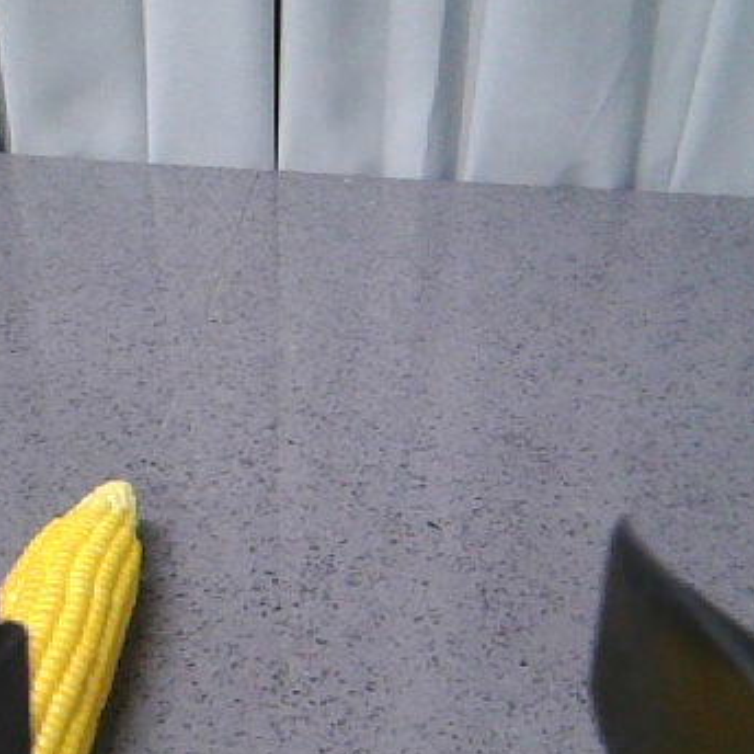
1. Is the target, the corn located at <77, 621>, left or right of where the fingers are?
To line up with the corn located at <77, 621>, the gripper must shift left.
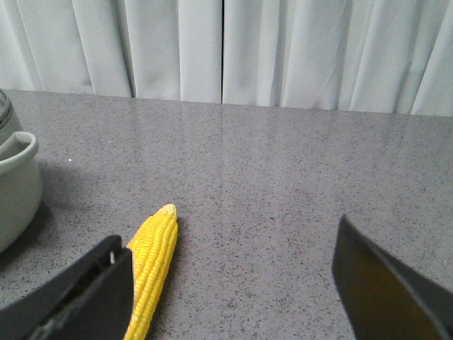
2. Is the target, the corn located at <153, 277>, left or right of where the fingers are?
To line up with the corn located at <153, 277>, the gripper must shift left.
